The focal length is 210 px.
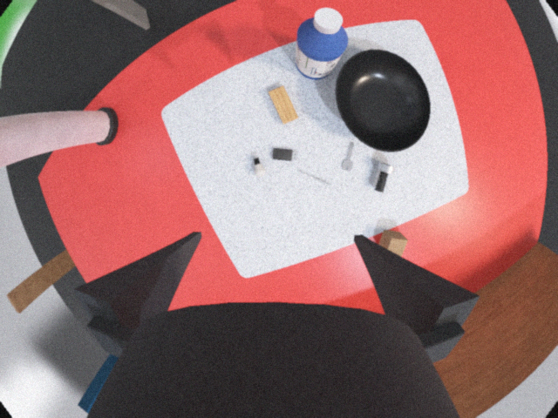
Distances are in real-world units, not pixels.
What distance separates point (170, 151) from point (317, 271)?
1.276 feet

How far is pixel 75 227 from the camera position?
45.1 cm

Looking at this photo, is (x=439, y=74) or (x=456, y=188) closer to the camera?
(x=439, y=74)

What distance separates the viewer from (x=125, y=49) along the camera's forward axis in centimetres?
90.4

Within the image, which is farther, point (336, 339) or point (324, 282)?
point (324, 282)

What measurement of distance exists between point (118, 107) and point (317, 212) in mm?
492

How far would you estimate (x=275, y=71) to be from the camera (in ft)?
1.009

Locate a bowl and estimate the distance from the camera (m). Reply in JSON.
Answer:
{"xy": [383, 100], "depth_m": 0.307}

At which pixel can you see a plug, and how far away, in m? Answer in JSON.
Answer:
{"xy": [284, 154], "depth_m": 0.349}

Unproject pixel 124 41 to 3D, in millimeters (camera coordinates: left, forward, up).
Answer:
(1127, 879, 1222)

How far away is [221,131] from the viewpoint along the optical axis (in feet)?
1.140

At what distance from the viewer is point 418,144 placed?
1.081ft

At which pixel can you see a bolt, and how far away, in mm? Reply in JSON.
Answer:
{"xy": [383, 176], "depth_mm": 336}

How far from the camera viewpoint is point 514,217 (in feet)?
1.161

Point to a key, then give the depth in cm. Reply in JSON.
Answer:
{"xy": [348, 161], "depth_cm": 34.9}

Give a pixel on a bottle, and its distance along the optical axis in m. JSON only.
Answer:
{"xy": [320, 43], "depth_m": 0.187}

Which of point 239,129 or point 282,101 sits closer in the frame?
point 282,101

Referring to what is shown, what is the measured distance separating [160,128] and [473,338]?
0.939 m

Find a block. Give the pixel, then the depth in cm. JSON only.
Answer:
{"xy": [283, 104], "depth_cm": 31.3}

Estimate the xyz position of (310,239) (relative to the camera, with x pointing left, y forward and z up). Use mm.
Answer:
(-62, 406, -61)

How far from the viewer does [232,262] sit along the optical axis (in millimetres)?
436

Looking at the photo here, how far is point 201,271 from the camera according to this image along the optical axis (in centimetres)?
45.1

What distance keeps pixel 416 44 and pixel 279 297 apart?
627 millimetres
